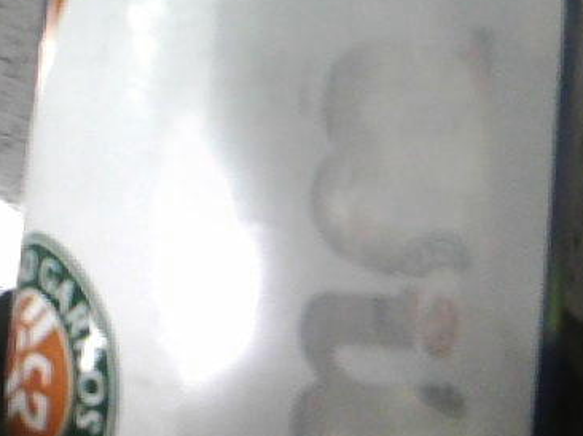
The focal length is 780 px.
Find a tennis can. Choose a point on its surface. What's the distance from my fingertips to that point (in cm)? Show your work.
Where the fingertips would meet: pixel (265, 338), depth ≈ 11.7 cm
Tennis can: pixel (298, 112), depth ≈ 7.7 cm
Ahead = object depth − fingertip depth = 7.7 − 11.7 = -4.0 cm
Right of the fingertips ≈ 0.2 cm
Down from the fingertips ≈ -3.3 cm
Total distance = √(ahead² + right² + down²) = √((-4.0)² + 0.2² + (-3.3)²) = 5.2 cm
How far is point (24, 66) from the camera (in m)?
0.228
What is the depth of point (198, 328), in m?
0.077
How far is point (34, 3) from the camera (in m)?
0.229
